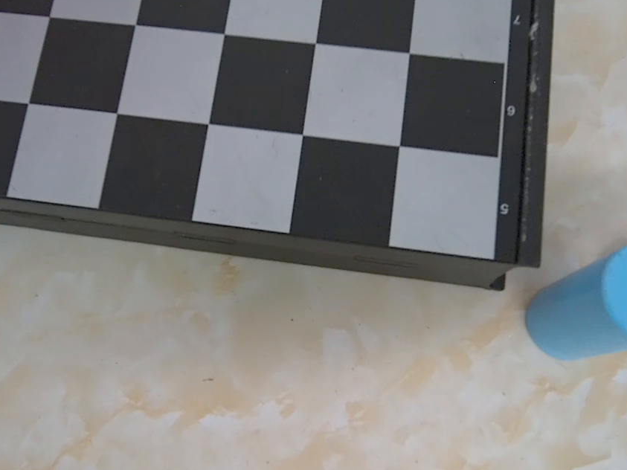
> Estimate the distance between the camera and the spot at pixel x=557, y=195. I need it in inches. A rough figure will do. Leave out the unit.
9
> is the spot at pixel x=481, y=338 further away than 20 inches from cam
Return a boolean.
false
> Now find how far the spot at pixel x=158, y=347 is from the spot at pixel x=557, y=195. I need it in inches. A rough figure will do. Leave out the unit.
7
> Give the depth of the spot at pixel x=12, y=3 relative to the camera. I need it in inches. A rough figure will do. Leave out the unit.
8
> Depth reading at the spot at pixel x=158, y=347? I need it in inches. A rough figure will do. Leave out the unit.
8
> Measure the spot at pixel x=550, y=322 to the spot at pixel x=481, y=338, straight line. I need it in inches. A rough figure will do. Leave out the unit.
1
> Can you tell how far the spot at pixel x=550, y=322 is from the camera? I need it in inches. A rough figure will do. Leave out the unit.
7
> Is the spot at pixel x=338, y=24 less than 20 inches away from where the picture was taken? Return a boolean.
true
